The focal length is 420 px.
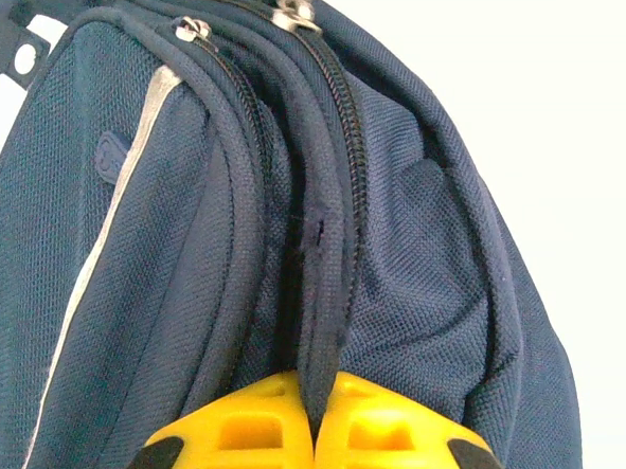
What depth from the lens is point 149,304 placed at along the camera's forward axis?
103mm

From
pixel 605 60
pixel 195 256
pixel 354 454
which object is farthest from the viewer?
pixel 605 60

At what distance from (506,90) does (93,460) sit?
0.214 m

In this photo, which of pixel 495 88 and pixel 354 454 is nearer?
pixel 354 454

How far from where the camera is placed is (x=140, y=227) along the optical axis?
102 mm

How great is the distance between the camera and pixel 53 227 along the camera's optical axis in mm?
123

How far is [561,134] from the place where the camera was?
18.0cm

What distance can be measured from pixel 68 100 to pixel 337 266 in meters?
0.103

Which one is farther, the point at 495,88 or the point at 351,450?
the point at 495,88

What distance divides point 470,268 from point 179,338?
0.239 feet

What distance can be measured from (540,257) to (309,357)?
0.425 feet

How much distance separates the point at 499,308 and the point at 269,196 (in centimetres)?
6.2

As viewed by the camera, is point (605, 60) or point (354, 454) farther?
point (605, 60)

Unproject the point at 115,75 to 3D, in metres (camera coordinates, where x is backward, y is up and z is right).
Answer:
(-0.117, 0.045, -0.055)

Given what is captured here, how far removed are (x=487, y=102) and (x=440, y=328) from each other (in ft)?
0.456

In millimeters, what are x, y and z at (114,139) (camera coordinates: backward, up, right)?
(-113, 26, -54)

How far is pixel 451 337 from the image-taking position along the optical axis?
0.324 feet

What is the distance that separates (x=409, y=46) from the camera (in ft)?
0.728

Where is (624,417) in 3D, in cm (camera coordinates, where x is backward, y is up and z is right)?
(-14.3, -6.4, 10.9)

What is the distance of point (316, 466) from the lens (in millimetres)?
58

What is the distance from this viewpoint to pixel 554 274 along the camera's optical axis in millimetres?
164

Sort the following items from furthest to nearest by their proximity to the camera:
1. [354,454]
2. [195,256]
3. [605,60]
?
[605,60], [195,256], [354,454]

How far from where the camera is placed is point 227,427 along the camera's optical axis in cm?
6.9
